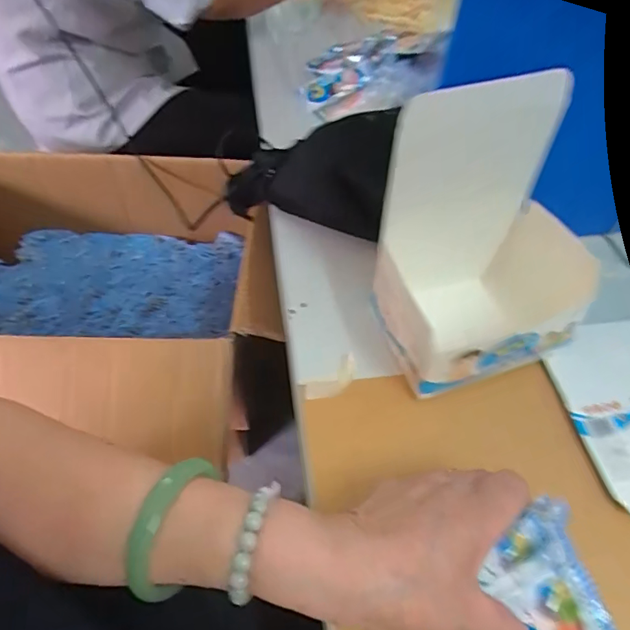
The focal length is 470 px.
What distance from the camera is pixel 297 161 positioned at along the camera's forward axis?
1.554 ft

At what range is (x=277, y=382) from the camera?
57.6 centimetres

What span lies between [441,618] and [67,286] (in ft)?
2.508

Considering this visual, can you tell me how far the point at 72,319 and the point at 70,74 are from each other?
0.391 meters

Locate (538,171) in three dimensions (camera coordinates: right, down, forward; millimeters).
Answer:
(185, -119, 389)

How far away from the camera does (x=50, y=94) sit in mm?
802

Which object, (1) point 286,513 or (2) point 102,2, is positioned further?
(2) point 102,2

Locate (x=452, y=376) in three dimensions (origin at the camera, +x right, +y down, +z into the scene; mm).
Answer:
(104, 46, 356)

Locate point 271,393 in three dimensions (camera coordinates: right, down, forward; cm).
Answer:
(-5.4, 9.7, 58.1)

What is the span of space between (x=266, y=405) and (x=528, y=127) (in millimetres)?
410

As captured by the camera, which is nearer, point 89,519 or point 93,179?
point 89,519

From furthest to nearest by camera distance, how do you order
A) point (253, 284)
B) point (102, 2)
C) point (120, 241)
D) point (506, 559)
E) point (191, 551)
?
point (120, 241) > point (102, 2) > point (253, 284) > point (506, 559) > point (191, 551)

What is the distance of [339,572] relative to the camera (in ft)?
0.734

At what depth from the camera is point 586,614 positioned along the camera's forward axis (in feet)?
0.876

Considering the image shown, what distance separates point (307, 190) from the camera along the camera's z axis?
1.564ft

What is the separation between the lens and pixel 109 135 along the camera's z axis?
0.814m

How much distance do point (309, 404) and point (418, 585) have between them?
17.4 centimetres

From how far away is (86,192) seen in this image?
0.798m

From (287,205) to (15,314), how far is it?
0.522m

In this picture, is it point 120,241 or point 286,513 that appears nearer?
point 286,513

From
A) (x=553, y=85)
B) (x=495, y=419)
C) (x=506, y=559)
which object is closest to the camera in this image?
(x=506, y=559)

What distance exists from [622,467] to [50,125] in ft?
3.156

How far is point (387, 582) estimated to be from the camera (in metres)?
0.223
